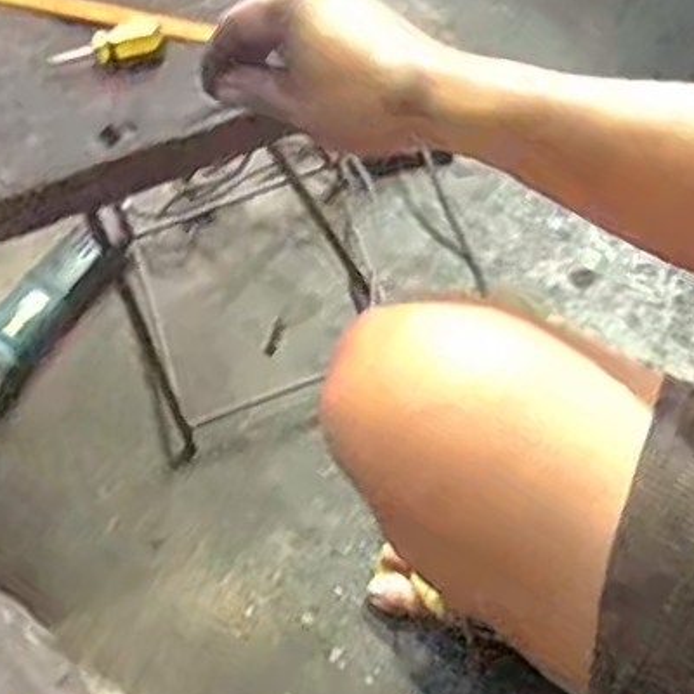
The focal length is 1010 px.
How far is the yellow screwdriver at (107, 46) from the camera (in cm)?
67.1
